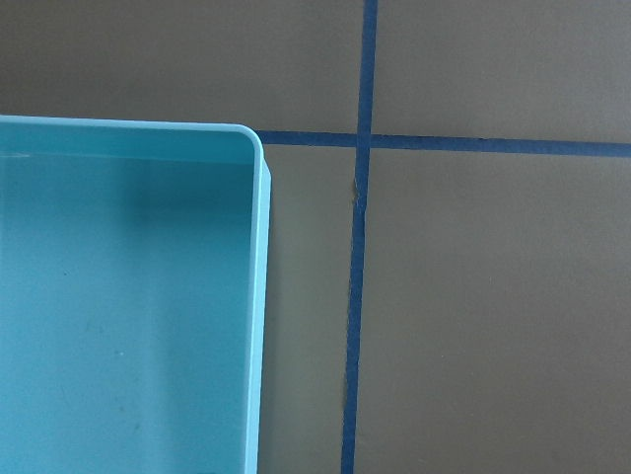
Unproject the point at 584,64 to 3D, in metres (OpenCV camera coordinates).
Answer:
(0.200, -0.128, 0.340)

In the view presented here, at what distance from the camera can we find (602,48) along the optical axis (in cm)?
33.9

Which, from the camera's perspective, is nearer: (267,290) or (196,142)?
(196,142)

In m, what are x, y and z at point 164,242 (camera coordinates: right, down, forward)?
(-0.119, 0.005, 0.354)

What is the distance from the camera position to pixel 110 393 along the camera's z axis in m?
0.361

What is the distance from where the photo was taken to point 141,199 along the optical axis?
0.354 m

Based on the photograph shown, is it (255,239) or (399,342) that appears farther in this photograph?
(399,342)

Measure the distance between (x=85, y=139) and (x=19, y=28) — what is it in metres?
0.140

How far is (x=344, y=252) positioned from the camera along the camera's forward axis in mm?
353

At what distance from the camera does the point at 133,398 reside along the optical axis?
1.181 ft

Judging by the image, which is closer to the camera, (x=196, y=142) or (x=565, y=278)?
(x=196, y=142)

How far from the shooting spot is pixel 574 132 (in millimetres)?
342

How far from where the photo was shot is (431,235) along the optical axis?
35.0 centimetres

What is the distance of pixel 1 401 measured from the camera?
36.4 cm

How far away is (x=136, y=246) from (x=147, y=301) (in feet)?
0.144

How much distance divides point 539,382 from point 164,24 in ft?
1.313

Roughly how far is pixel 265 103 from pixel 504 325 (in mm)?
251

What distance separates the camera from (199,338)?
1.168 ft

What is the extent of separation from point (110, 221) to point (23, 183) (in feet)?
0.248

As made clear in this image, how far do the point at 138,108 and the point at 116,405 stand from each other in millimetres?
234

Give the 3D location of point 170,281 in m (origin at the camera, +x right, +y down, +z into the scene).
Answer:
(-0.114, 0.036, 0.355)
